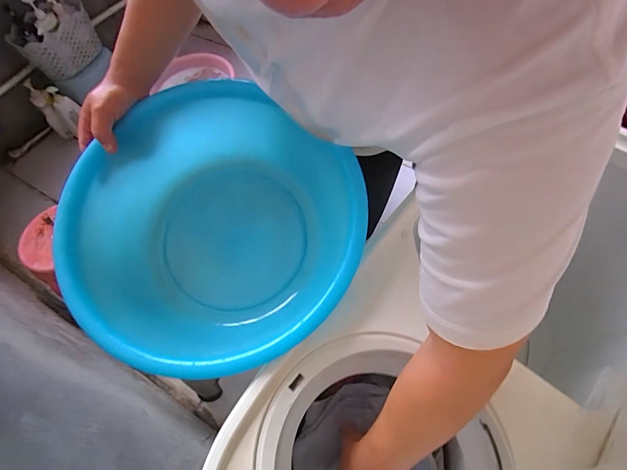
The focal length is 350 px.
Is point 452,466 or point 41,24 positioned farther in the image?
point 41,24

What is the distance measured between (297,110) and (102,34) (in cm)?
151.0

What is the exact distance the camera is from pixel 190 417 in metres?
0.964

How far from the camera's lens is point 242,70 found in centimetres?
148.3

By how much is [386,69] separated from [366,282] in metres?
0.283

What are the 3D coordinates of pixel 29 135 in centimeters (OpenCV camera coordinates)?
(-114.4, -40.1, 141.2)

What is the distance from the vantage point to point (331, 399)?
1.774ft

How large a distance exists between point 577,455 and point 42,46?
5.653 ft

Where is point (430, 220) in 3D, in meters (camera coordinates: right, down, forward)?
(0.080, -0.010, 0.238)

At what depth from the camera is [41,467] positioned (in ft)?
1.346

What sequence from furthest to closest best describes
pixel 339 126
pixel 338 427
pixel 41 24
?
pixel 41 24 > pixel 338 427 > pixel 339 126

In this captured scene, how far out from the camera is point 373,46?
205 millimetres

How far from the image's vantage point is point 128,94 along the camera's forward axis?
0.448 metres

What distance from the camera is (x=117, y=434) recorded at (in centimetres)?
61.6

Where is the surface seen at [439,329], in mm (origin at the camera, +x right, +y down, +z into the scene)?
(101, 76, 280)

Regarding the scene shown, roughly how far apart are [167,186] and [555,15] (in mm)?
529

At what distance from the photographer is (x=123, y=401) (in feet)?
2.566

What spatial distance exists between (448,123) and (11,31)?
163.0cm

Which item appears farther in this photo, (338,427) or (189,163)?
(189,163)

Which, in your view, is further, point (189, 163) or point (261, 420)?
point (189, 163)

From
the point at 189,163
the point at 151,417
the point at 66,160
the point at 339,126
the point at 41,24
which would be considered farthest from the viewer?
the point at 66,160

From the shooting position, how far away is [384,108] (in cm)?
22.7

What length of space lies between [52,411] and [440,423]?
1.857 ft
